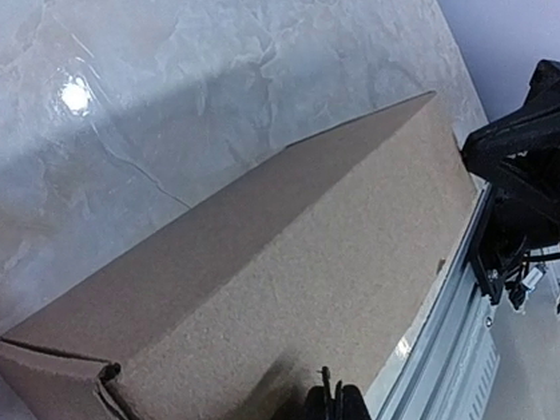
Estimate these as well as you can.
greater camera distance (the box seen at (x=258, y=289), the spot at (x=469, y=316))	the spot at (x=469, y=316)
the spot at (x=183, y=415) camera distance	0.076 meters
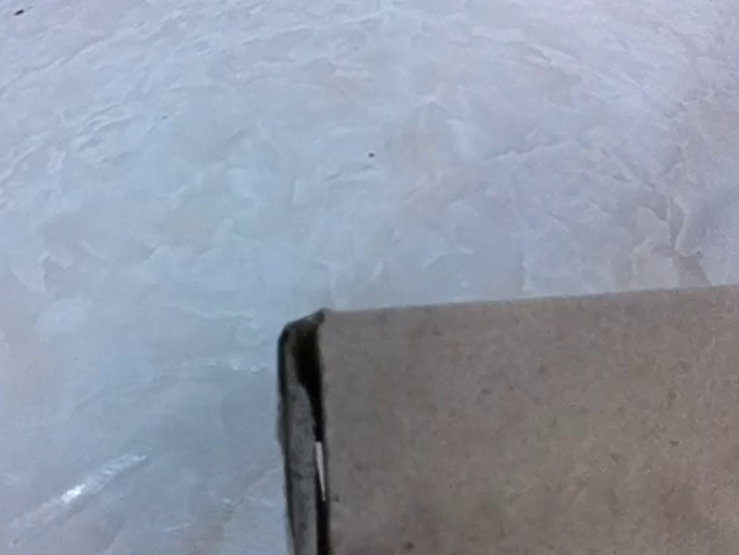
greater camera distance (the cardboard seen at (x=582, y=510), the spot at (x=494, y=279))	the spot at (x=494, y=279)
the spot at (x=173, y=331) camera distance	0.167 meters
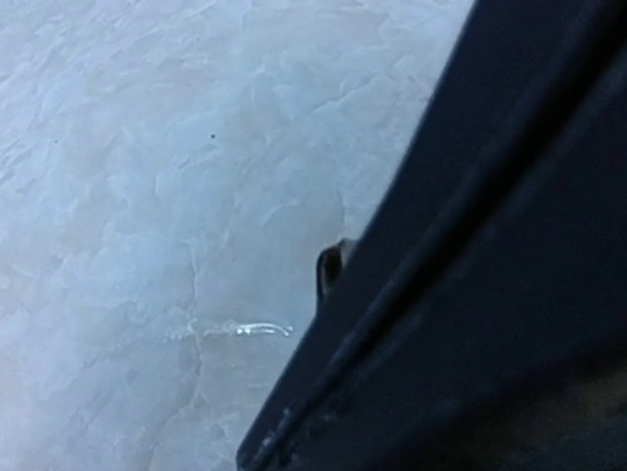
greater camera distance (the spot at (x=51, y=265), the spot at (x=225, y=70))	the spot at (x=225, y=70)
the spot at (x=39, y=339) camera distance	0.181 meters
